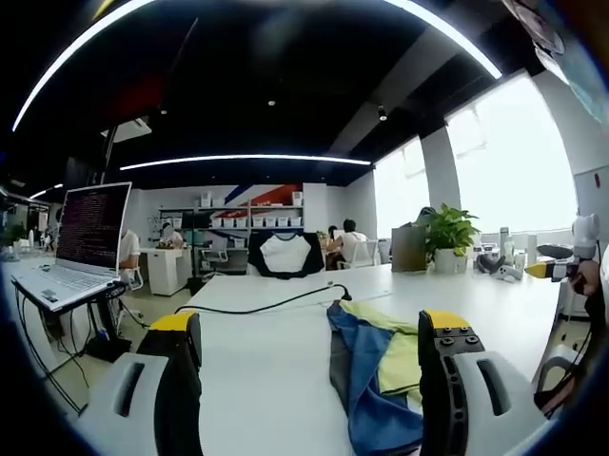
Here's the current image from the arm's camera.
- Find the distance between the surface at (151, 191) and the camera.
- 4.61 m
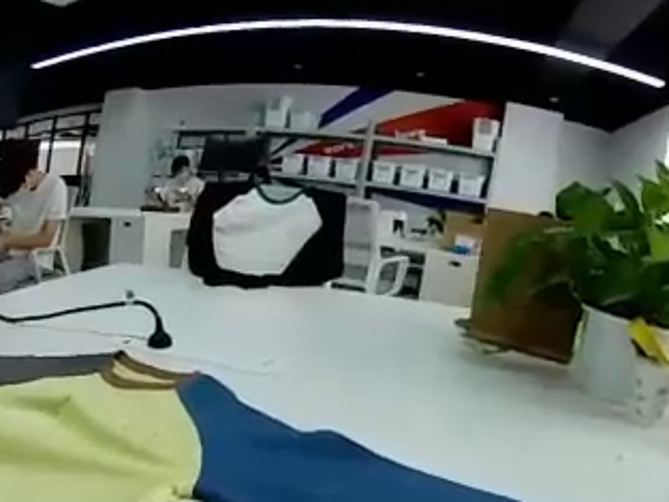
- Find the distance between the surface at (582, 353) and the camera.
- 0.60 m
